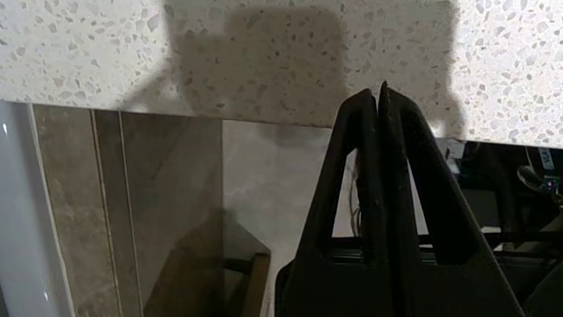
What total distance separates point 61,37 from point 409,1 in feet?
0.489

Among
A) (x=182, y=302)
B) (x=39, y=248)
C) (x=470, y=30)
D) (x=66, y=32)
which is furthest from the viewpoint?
(x=182, y=302)

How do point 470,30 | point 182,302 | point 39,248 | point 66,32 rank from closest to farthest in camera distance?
point 470,30, point 66,32, point 39,248, point 182,302

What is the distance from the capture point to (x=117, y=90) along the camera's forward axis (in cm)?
23.8

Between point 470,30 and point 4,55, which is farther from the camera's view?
point 4,55

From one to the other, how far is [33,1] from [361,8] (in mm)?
137

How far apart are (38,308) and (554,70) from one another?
26.02 inches

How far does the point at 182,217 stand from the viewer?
3.190 feet

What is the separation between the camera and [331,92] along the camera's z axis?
22.6 centimetres

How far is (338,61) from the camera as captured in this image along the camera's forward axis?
0.716ft

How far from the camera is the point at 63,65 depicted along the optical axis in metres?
0.234

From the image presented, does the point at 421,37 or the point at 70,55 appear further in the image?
the point at 70,55

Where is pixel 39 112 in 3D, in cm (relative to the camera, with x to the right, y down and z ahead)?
(-24.4, -4.8, 54.3)

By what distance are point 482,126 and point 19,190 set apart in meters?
0.511

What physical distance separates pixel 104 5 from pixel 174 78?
1.61 inches

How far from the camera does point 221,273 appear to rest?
4.734ft

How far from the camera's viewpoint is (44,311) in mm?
673

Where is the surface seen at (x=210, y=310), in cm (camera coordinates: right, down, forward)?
(-17.7, 38.5, 134.3)

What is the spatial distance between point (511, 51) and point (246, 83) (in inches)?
4.58

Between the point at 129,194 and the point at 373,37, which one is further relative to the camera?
the point at 129,194

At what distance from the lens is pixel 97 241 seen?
2.085 ft

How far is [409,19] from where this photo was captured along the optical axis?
8.09 inches

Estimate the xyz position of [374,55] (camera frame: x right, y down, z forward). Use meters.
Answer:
(0.040, -0.044, 0.215)
